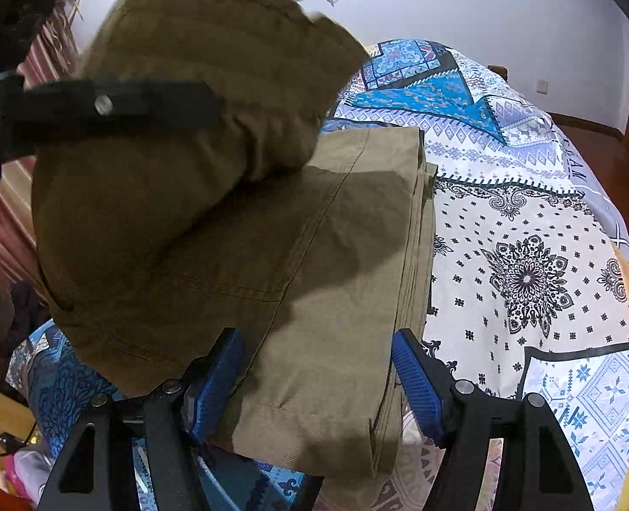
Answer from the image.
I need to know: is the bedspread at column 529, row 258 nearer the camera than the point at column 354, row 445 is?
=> no
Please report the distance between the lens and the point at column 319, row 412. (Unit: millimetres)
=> around 84 millimetres
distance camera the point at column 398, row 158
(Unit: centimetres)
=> around 22.9 centimetres
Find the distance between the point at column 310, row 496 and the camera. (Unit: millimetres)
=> around 66 millimetres
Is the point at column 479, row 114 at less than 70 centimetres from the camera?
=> yes
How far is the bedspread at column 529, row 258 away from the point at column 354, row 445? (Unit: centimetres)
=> around 22.0 centimetres
